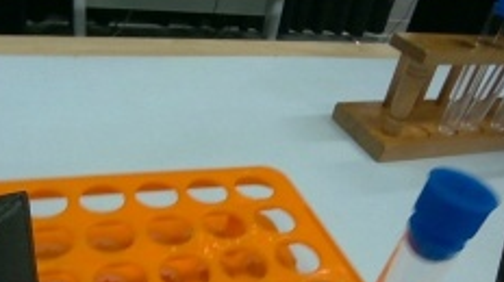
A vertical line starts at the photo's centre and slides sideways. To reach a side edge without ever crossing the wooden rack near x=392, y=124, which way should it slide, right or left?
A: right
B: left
B: left
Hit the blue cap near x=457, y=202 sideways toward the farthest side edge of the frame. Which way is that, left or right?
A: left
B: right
A: left
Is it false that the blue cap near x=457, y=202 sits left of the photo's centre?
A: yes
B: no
A: yes
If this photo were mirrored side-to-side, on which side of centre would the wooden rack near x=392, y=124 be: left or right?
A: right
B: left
B: left
